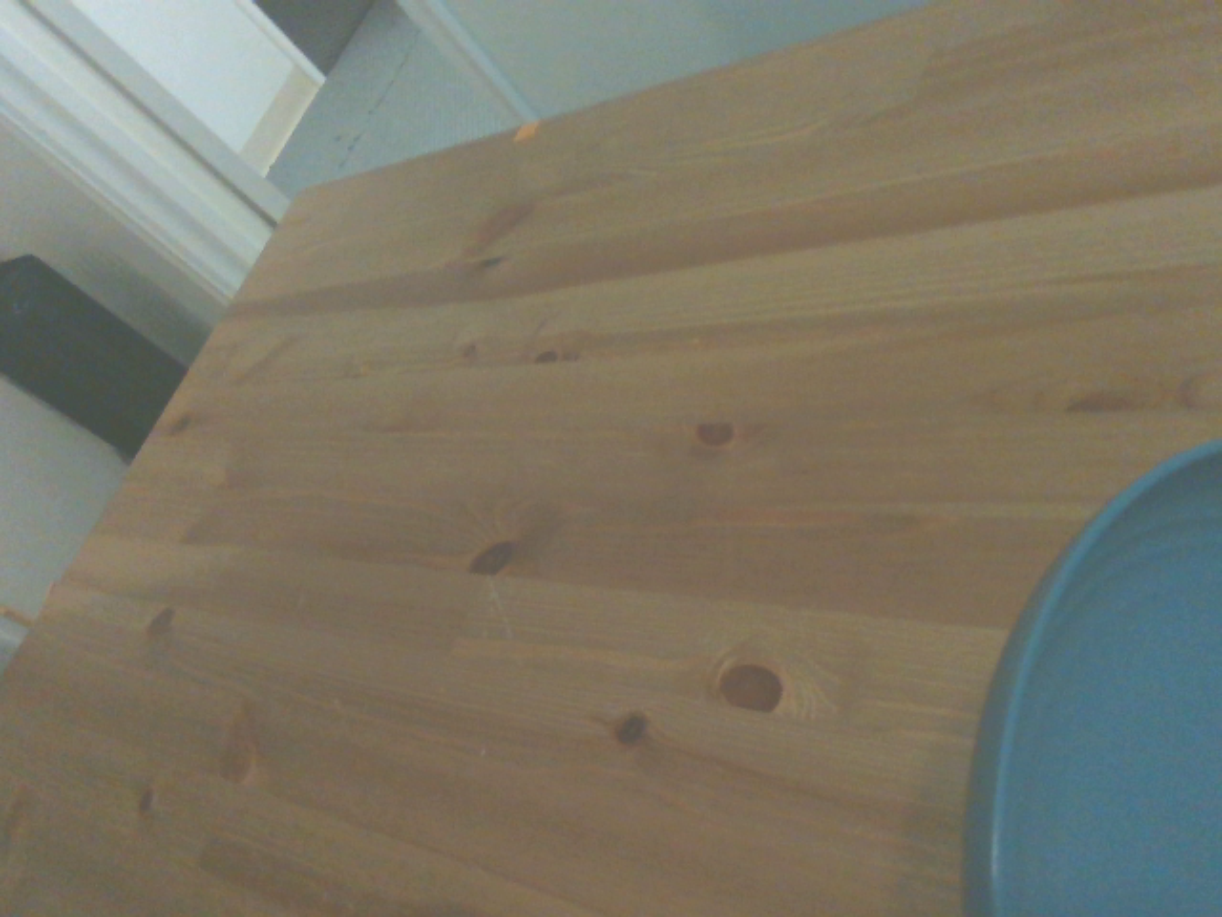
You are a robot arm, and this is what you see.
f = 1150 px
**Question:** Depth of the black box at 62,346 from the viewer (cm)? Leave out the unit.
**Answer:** 211.2

